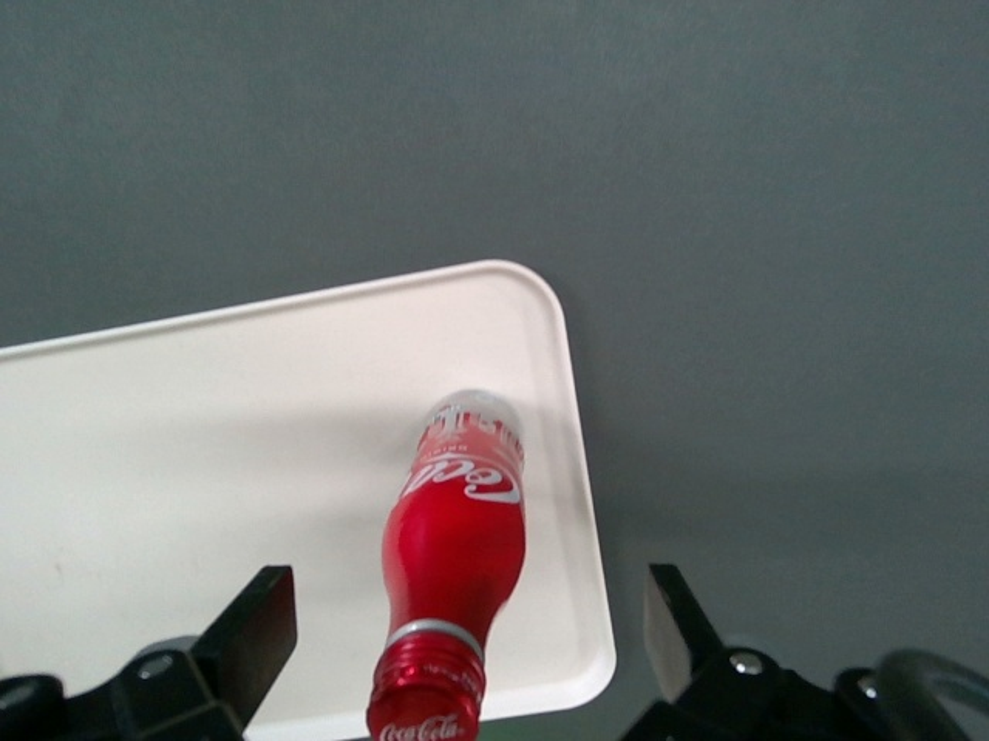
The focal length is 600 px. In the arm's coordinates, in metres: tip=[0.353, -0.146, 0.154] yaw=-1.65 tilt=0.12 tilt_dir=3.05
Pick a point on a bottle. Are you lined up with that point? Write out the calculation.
Bottle: at (455, 528)
Spot straight below the gripper: (470, 523)
Offset right in the picture ≈ -0.004 m
Offset up in the picture ≈ 0.000 m
Picture right, in the arm's axes = (cos(yaw), sin(yaw)) = (cos(-1.65), sin(-1.65)) = (-0.079, -0.997)
Picture up, in the arm's axes = (-sin(yaw), cos(yaw)) = (0.997, -0.079)
Move = offset right × picture right + offset up × picture up = -0.004 × (-0.079, -0.997) + 0.000 × (0.997, -0.079) = (0.000, 0.004) m
New position = tip + move = (0.353, -0.146) + (0.000, 0.004) = (0.353, -0.142) m
Length of the move = √(0.000² + 0.004²) = 0.004 m
Lined up (within 0.02 m)? 0.004 < 0.02, so yes
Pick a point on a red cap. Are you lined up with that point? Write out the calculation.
Red cap: at (427, 693)
Spot straight below the gripper: (470, 523)
Offset right in the picture ≈ -0.006 m
Offset up in the picture ≈ -0.010 m
Picture right, in the arm's axes = (cos(yaw), sin(yaw)) = (cos(-1.65), sin(-1.65)) = (-0.079, -0.997)
Picture up, in the arm's axes = (-sin(yaw), cos(yaw)) = (0.997, -0.079)
Move = offset right × picture right + offset up × picture up = -0.006 × (-0.079, -0.997) + (-0.010) × (0.997, -0.079) = (-0.009, 0.007) m
New position = tip + move = (0.353, -0.146) + (-0.009, 0.007) = (0.344, -0.139) m
Length of the move = √((-0.009)² + 0.007²) = 0.011 m
Lined up (within 0.02 m)? 0.011 < 0.02, so yes
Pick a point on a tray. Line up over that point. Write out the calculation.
Tray: at (183, 454)
Spot straight below the gripper: (470, 523)
Offset right in the picture ≈ -0.159 m
Offset up in the picture ≈ -0.027 m (measured in the arm's xy plane; from this camera angle, the point appears above the landing spot)
Picture right, in the arm's axes = (cos(yaw), sin(yaw)) = (cos(-1.65), sin(-1.65)) = (-0.079, -0.997)
Picture up, in the arm's axes = (-sin(yaw), cos(yaw)) = (0.997, -0.079)
Move = offset right × picture right + offset up × picture up = -0.159 × (-0.079, -0.997) + (-0.027) × (0.997, -0.079) = (-0.014, 0.161) m
New position = tip + move = (0.353, -0.146) + (-0.014, 0.161) = (0.339, 0.015) m
Length of the move = √((-0.014)² + 0.161²) = 0.162 m
Lined up before the move (within 0.02 m)? 0.162 ≥ 0.02, so no
